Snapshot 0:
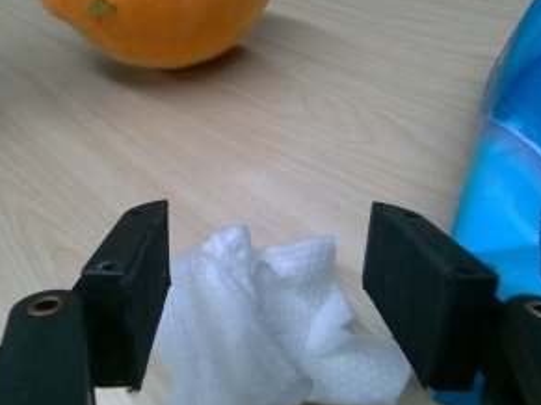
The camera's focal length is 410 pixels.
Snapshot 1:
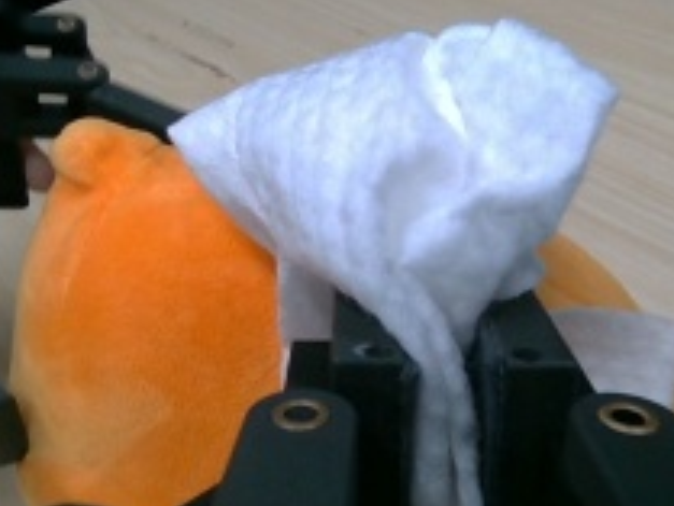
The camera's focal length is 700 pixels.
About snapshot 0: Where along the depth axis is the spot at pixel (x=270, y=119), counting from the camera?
259 mm
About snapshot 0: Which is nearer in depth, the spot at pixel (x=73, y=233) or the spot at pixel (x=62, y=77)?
the spot at pixel (x=73, y=233)
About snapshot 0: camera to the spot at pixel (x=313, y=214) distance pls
208 mm
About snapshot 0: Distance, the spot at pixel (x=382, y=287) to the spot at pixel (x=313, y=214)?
111 mm
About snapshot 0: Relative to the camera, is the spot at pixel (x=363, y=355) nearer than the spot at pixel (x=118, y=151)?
yes
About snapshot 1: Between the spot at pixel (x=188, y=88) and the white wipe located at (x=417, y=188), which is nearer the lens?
the white wipe located at (x=417, y=188)
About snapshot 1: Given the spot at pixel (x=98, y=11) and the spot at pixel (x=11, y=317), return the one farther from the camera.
the spot at pixel (x=98, y=11)
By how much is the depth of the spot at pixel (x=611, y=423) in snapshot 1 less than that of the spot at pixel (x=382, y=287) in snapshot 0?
31 mm
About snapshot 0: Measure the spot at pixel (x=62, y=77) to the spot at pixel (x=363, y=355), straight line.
311 mm
